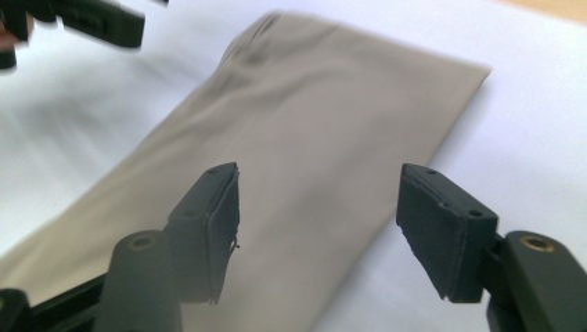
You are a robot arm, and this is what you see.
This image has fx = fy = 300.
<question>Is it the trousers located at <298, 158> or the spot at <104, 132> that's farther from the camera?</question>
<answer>The spot at <104, 132></answer>
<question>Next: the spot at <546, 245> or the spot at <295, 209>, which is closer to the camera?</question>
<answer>The spot at <546, 245></answer>
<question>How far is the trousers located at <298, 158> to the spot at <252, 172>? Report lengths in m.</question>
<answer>0.031 m</answer>
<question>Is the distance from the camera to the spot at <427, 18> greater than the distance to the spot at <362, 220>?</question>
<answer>Yes</answer>
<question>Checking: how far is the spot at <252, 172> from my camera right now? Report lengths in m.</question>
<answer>0.197 m</answer>
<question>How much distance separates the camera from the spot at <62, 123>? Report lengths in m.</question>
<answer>0.254 m</answer>
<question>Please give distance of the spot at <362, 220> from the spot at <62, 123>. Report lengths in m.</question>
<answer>0.259 m</answer>
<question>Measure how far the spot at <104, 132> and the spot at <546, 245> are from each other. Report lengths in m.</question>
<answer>0.275 m</answer>
